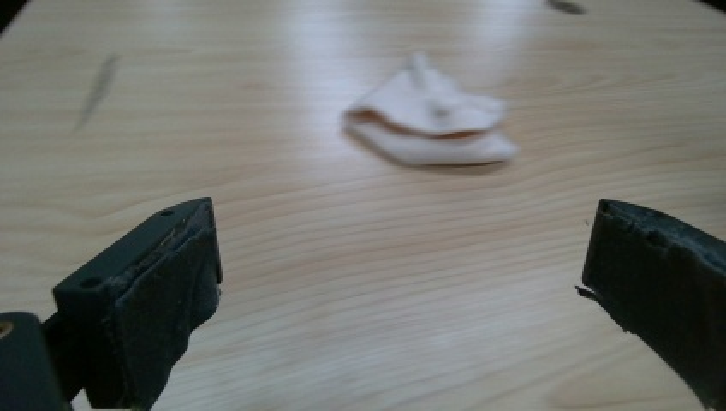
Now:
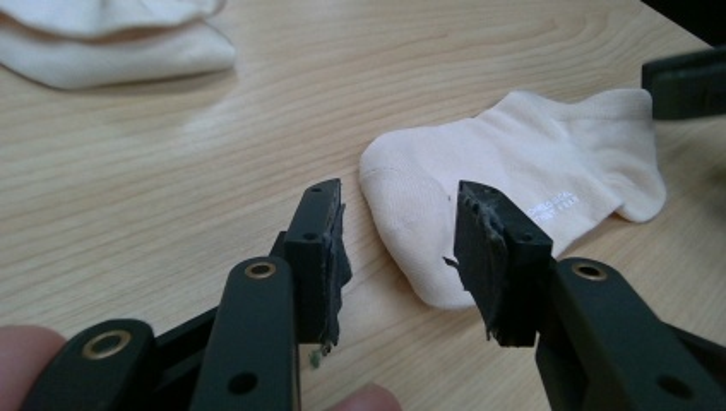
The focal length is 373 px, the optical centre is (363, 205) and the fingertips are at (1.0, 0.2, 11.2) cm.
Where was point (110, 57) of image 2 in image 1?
[442, 147]
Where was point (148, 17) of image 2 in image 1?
[472, 125]
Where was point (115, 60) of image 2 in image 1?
[445, 150]
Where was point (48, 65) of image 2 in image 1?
[403, 149]
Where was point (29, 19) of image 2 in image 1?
[393, 120]
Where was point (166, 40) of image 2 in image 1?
[479, 139]
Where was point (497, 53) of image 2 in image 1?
out of view
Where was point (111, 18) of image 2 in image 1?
[449, 124]
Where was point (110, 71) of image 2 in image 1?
[440, 156]
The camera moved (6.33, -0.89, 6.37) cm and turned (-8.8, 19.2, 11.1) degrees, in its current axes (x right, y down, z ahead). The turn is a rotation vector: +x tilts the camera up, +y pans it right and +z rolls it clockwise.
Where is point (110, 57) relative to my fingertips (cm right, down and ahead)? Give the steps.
In image 1: (442, 147)
Lens distortion: small
With the camera's turn undone = (442, 147) rotated by (8.8, -19.2, -11.1) degrees = (298, 85)
Shift in x = 298 - 110 = 188 px
Pixels from centre = 298 - 363 = -65 px
Depth = (focal length * move right - pixels from centre * move ahead) / shift = (373 * 6.33 - (-65) * 6.37) / 188 = (2361.09 - (-414.05)) / 188 = 2775.14 / 188 = 14.8 cm
Right of the camera = (x - centre x) * depth / focal length = (110 - 363) * 14.8 / 373 = -10.0 cm
Down from the camera = (y - centre y) * depth / focal length = (57 - 205) * 14.8 / 373 = -5.9 cm
From the fingertips = (right, down, depth) - fingertips = (-10.0, -5.9, 14.8) - (1.0, 0.2, 11.2) = (-11.0, -6.1, 3.6) cm
Between the fingers? no
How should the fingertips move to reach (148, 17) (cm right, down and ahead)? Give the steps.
In image 1: (472, 125)
Lens distortion: small
With the camera's turn undone = (472, 125) rotated by (8.8, -19.2, -11.1) degrees = (323, 58)
Shift in x = 323 - 148 = 175 px
Pixels from centre = 323 - 363 = -40 px
Depth = (focal length * move right - pixels from centre * move ahead) / shift = (373 * 6.33 - (-40) * 6.37) / 175 = (2361.09 - (-254.8)) / 175 = 2615.89 / 175 = 14.9 cm
Right of the camera ~ -8.7 cm
Down from the camera ~ -7.5 cm
From the fingertips = (right, down, depth) - fingertips = (-8.7, -7.5, 14.9) - (1.0, 0.2, 11.2) = (-9.7, -7.7, 3.7) cm
Between the fingers? no
